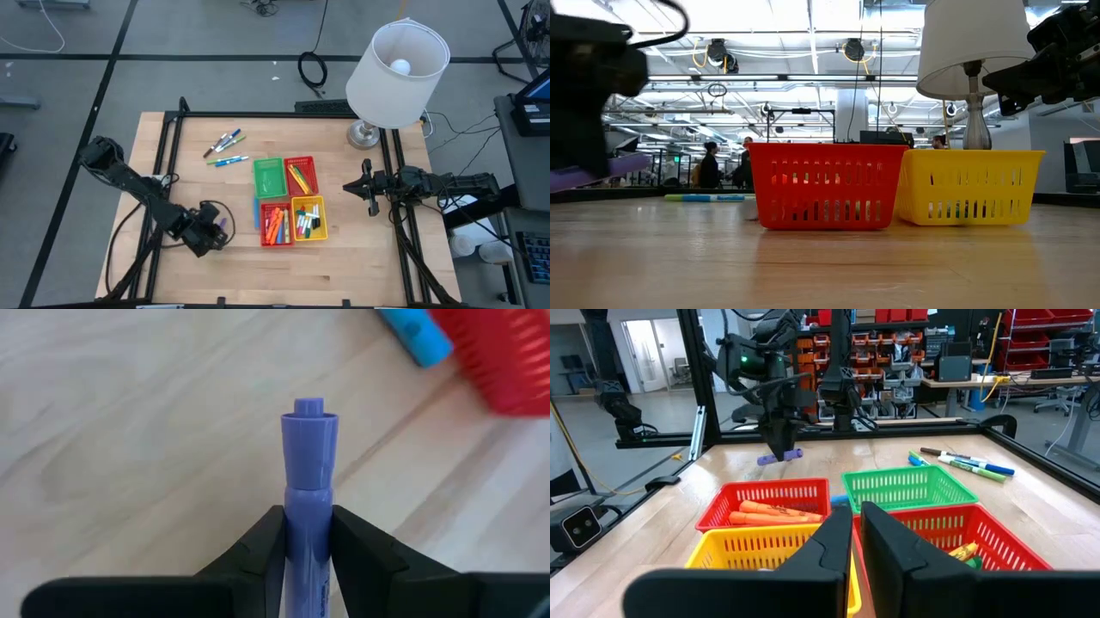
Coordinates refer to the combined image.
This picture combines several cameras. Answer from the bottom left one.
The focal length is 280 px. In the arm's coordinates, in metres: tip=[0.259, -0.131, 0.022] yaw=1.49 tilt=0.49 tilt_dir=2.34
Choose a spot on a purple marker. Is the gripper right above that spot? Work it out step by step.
Purple marker: at (306, 494)
Where the gripper would land: (303, 514)
Offset right in the picture ≈ -0.008 m
Offset up in the picture ≈ 0.009 m
Picture right, in the arm's axes = (cos(yaw), sin(yaw)) = (cos(1.49), sin(1.49)) = (0.081, 0.997)
Picture up, in the arm's axes = (-sin(yaw), cos(yaw)) = (-0.997, 0.081)
Move = offset right × picture right + offset up × picture up = -0.008 × (0.081, 0.997) + 0.009 × (-0.997, 0.081) = (-0.010, -0.007) m
Target = tip + move = (0.259, -0.131) + (-0.010, -0.007) = (0.249, -0.138) m
Length of the move = √((-0.010)² + (-0.007)²) = 0.012 m
Lined up (within 0.02 m)? 0.012 < 0.02, so yes
